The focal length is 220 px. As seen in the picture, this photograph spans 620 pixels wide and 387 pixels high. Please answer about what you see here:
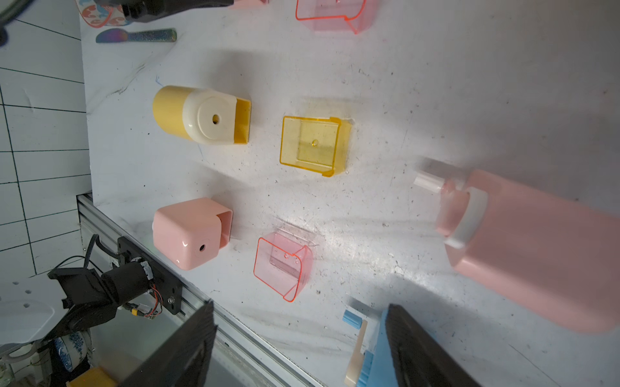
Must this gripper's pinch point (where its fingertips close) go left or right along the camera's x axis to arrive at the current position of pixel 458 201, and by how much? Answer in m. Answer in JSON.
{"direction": "right", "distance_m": 0.089}

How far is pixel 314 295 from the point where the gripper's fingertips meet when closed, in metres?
0.178

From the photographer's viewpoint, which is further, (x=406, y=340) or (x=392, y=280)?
(x=392, y=280)

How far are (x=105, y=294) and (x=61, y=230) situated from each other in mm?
331

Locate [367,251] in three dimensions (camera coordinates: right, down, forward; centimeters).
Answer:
(6.6, 5.5, 22.1)

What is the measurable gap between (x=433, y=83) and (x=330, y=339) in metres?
0.271

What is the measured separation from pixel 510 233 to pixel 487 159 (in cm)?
8.4

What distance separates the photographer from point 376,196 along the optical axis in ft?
0.684

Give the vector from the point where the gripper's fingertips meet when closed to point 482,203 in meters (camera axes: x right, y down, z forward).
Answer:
(0.094, -0.046, 0.019)

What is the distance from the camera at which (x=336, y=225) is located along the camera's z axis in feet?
0.761

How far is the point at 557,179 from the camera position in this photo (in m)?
0.149

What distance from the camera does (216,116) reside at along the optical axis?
8.16 inches

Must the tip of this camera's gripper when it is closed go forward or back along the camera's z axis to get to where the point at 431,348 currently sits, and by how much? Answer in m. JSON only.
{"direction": "back", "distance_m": 0.027}

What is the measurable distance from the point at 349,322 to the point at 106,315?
388mm

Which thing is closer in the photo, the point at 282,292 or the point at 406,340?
the point at 406,340

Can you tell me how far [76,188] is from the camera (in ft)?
1.724

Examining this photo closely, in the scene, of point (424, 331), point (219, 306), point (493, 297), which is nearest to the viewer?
point (424, 331)

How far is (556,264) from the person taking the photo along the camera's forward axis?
0.099 m

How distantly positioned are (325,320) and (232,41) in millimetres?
327

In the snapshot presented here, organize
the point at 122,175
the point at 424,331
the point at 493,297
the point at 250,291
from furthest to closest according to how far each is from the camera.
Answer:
the point at 122,175, the point at 250,291, the point at 493,297, the point at 424,331

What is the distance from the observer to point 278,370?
1.015 feet

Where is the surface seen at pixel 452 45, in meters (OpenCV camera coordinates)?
(0.114, -0.105, 0.164)

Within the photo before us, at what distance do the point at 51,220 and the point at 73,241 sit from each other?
0.074 m

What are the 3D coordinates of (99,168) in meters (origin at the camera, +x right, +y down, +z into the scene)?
(-0.434, -0.050, 0.466)

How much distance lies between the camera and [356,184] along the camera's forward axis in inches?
8.47

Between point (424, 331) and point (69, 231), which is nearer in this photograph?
point (424, 331)

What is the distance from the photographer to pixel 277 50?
230mm
